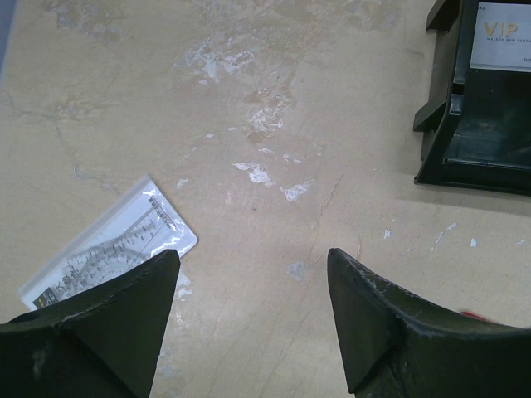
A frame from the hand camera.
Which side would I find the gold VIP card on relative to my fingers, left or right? Right.
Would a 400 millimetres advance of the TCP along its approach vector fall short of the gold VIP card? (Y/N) N.
